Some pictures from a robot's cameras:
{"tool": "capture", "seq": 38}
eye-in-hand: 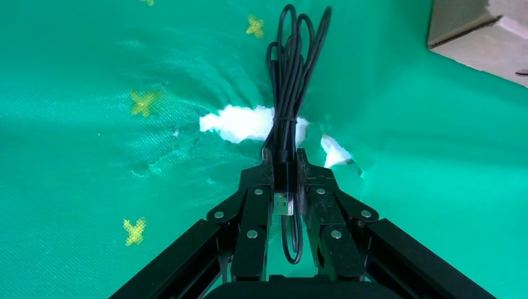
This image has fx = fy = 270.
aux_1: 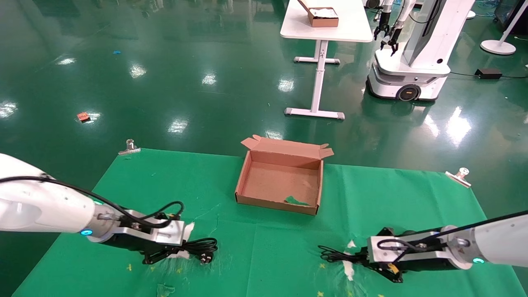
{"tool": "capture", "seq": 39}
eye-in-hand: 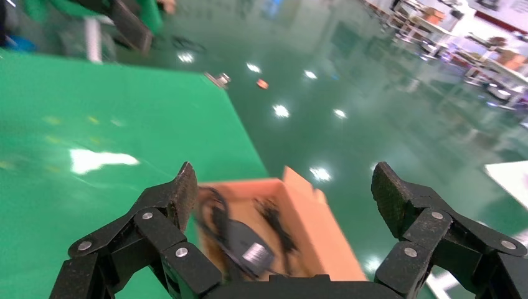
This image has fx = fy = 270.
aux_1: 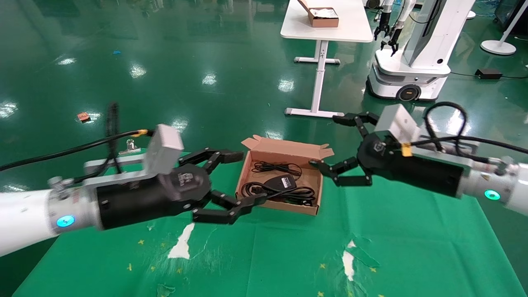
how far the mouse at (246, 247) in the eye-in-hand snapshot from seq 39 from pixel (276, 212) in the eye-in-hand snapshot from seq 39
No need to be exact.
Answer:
12 centimetres
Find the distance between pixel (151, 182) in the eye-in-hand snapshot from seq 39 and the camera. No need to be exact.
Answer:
50 centimetres
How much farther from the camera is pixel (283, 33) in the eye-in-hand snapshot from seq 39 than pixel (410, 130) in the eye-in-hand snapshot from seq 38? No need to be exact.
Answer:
338 centimetres
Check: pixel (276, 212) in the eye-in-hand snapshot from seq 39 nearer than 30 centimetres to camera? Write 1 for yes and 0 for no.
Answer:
0
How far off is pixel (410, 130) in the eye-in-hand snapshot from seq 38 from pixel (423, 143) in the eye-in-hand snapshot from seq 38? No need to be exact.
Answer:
1 centimetre
